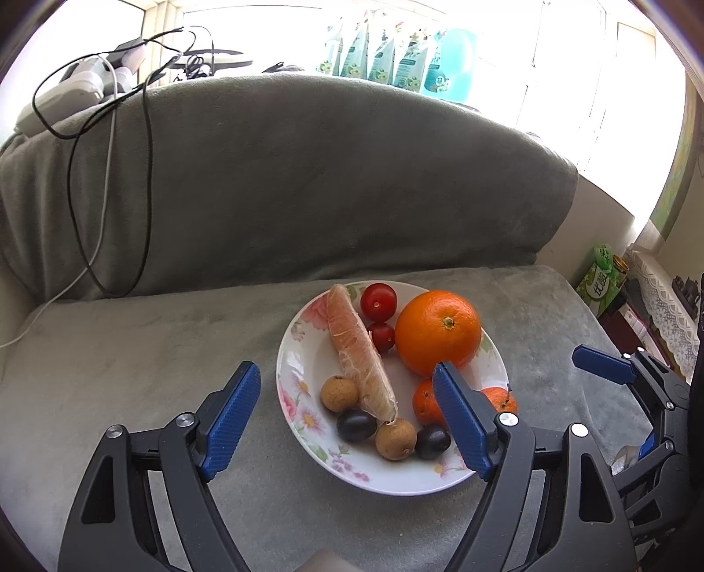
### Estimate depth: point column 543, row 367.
roughly 9.1 in

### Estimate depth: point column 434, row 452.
roughly 5.6 in

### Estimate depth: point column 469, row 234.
roughly 12.8 in

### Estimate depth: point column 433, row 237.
roughly 12.3 in

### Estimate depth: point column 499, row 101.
roughly 35.5 in

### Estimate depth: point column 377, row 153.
roughly 8.7 in

